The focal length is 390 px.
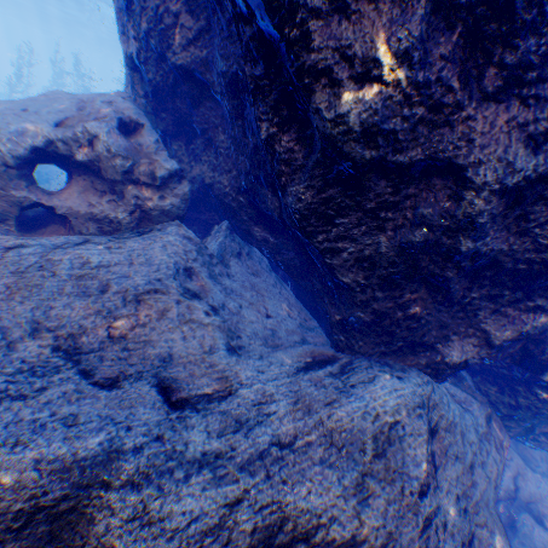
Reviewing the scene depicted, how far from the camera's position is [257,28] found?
237 centimetres

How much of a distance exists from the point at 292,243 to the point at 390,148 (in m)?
2.40

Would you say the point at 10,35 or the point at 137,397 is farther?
the point at 10,35

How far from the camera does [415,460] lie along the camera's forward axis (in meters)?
3.47

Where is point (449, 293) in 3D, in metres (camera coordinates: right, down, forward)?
(1.58, 0.16, 3.48)

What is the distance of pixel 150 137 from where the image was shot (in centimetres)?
482

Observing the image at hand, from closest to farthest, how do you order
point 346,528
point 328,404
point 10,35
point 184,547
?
point 184,547
point 346,528
point 328,404
point 10,35

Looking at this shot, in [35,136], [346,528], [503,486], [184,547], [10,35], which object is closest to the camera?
[184,547]

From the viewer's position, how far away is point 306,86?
93.2 inches

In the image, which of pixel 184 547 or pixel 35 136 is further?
pixel 35 136

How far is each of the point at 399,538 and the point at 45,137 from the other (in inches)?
212

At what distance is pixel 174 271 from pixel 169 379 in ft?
4.23

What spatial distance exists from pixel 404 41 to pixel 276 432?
9.56ft

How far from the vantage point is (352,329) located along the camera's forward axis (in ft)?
13.4

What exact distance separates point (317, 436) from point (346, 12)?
9.99ft

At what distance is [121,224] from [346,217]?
2.86 m

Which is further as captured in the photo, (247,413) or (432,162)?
(247,413)

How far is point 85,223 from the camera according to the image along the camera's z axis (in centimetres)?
470

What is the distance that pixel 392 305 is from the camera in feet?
12.1

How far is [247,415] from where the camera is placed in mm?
3251

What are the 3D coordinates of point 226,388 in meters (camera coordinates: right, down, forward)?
(-0.40, 0.97, 3.46)

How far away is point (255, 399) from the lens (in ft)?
11.1

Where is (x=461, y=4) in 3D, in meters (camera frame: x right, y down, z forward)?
(1.15, -1.66, 2.18)
